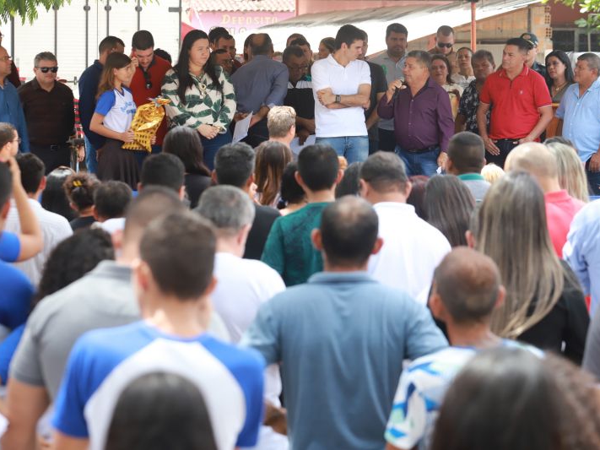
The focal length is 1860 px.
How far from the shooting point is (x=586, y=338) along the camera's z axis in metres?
6.50

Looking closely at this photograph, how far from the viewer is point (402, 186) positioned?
9.14 meters

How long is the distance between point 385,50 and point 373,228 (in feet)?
64.8

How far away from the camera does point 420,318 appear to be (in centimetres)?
632

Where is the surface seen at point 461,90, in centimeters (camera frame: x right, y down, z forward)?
(186, -155, 2145)

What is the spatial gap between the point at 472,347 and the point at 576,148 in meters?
13.9

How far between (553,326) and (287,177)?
3.60m

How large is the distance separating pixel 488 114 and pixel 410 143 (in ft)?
5.42

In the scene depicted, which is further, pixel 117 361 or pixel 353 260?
pixel 353 260

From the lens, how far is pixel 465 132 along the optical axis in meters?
12.0

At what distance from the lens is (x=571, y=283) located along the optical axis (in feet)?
23.1

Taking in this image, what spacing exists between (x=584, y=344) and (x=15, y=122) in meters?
11.6

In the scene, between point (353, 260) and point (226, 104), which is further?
point (226, 104)

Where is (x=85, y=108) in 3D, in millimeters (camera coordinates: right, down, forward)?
(-2017, -1096, 17460)

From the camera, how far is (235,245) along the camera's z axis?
750cm

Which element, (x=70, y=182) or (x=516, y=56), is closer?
(x=70, y=182)

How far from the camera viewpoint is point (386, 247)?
27.6 feet

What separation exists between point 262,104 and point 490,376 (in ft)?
51.3

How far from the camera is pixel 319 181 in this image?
949cm

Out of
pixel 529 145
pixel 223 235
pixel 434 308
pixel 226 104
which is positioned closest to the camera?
pixel 434 308

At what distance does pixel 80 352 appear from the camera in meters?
4.83

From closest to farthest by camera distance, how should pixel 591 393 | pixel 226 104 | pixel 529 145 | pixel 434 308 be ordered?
pixel 591 393, pixel 434 308, pixel 529 145, pixel 226 104

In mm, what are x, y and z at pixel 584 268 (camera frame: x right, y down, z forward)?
(1417, 214, 9244)
